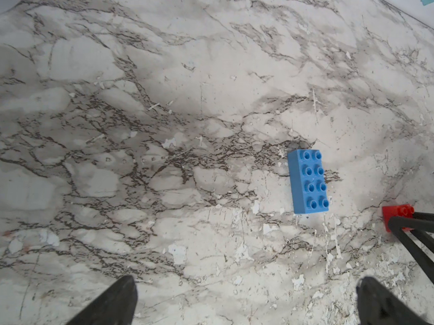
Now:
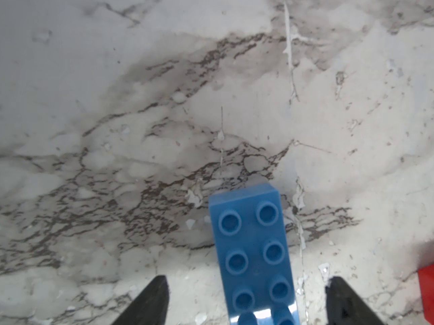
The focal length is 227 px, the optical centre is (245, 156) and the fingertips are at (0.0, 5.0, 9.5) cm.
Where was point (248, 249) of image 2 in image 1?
[312, 167]
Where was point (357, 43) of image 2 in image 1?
[336, 108]
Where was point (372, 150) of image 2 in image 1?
[344, 150]
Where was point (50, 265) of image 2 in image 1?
[224, 169]
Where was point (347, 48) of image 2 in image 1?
[333, 109]
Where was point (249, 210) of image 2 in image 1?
[312, 152]
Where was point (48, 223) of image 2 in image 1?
[225, 150]
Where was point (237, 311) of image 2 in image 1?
[308, 192]
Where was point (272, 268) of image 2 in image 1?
[320, 177]
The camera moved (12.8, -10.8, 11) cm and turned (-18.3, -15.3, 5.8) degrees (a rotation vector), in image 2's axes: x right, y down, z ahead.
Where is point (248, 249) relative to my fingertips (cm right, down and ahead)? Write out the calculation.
In image 1: (312, 167)
Lens distortion: small
Without the rotation = (312, 167) rotated by (18.3, 15.3, -5.8) degrees = (388, 77)
Shift in y = 77 − 249 = -172 px
Pixels from centre = 77 − 156 = -79 px
Depth = (focal length × move down − pixels from centre × move ahead) ÷ shift = (227 × (-10.8) − (-79) × 11) ÷ (-172) = (-2451.6 − (-869)) ÷ (-172) = -1582.6 ÷ (-172) = 9.2 cm
Right of the camera ≈ 0.2 cm
Down from the camera ≈ 3.5 cm
From the fingertips = (right, down, depth) − fingertips = (0.2, 3.5, 9.2) − (0.0, 5.0, 9.5) = (0.2, -1.5, -0.3) cm
Between the fingers? maybe
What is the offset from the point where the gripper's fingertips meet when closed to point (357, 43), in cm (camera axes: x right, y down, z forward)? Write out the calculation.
In image 1: (336, 108)
Lens distortion: small
Without the rotation = (336, 108) rotated by (18.3, 15.3, -5.8) degrees = (428, -11)
Shift in x = 428 − 357 = 71 px
Pixels from centre = 428 − 245 = 183 px
Depth = (focal length × move right − pixels from centre × move ahead) ÷ shift = (227 × 12.8 − 183 × 11) ÷ 71 = (2905.6 − 2013) ÷ 71 = 892.6 ÷ 71 = 12.6 cm
Right of the camera ≈ 6.3 cm
Down from the camera ≈ -5.9 cm
From the fingertips = (right, down, depth) − fingertips = (6.3, -5.9, 12.6) − (0.0, 5.0, 9.5) = (6.3, -10.9, 3.1) cm
Between the fingers? no
